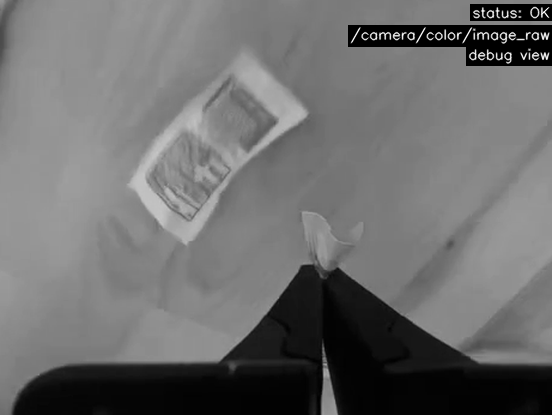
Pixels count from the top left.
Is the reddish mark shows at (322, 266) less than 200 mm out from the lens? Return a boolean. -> true
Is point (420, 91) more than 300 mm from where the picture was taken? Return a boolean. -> false
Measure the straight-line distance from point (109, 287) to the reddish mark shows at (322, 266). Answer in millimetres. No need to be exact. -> 97 mm
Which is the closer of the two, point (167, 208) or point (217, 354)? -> point (167, 208)
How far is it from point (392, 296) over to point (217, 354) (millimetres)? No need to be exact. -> 82 mm
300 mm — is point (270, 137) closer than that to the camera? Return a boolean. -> true
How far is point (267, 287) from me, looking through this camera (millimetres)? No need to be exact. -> 158 mm
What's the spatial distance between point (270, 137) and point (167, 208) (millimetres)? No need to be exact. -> 44 mm
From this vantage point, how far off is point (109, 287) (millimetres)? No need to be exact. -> 157 mm
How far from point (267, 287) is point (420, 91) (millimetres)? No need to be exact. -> 92 mm
